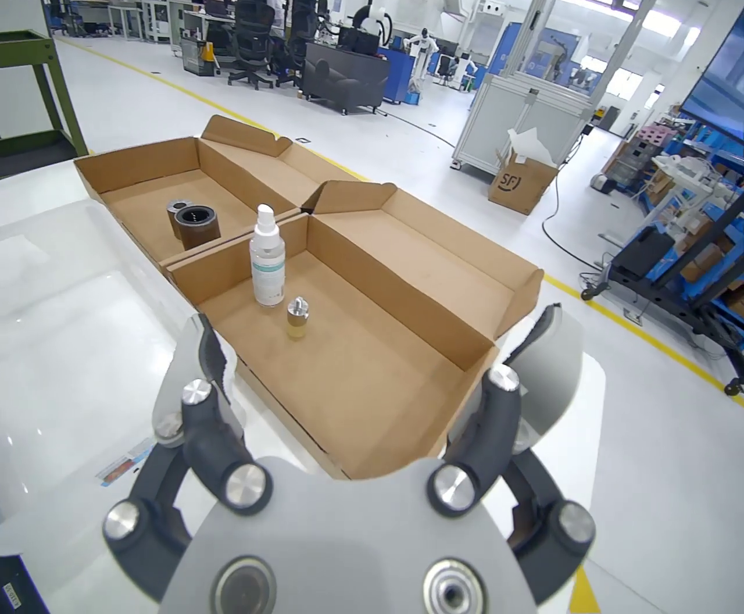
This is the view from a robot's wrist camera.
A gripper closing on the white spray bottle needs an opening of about 0.04 m.
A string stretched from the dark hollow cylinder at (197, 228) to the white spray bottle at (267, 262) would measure 0.12 m.
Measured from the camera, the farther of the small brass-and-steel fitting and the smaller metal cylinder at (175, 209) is the smaller metal cylinder.
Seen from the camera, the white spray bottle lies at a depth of 0.32 m.
